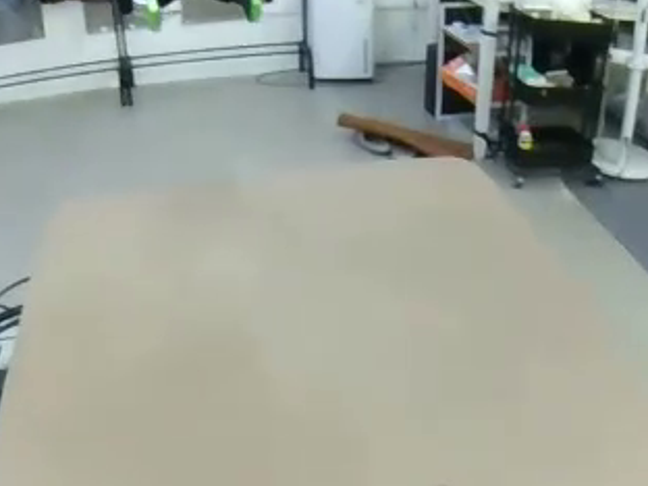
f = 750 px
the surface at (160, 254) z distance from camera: 85 cm.
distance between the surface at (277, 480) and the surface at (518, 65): 283 cm.
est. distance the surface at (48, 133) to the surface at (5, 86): 70 cm.
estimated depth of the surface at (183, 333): 72 cm.
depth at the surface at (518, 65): 308 cm.
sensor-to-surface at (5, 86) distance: 411 cm.
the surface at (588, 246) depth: 266 cm.
